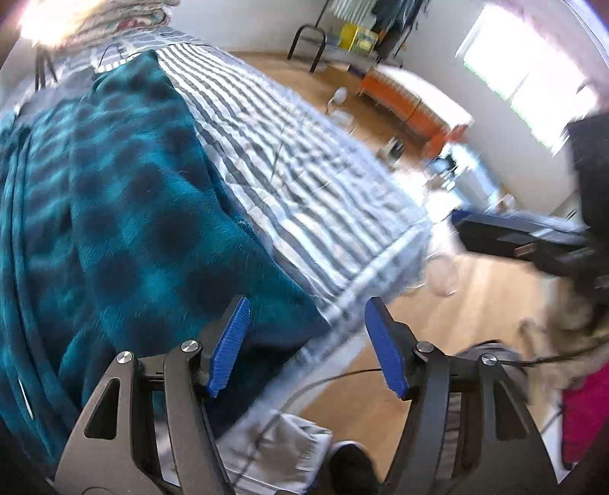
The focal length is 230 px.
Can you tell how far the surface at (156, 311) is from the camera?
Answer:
roughly 11.5 cm
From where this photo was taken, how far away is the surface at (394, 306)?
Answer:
roughly 65.3 cm
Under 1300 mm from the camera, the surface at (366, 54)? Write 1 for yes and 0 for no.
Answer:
0
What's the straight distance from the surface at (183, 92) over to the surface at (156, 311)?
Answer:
roughly 36.1 cm
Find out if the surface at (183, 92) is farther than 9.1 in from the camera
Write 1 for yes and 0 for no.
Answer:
1
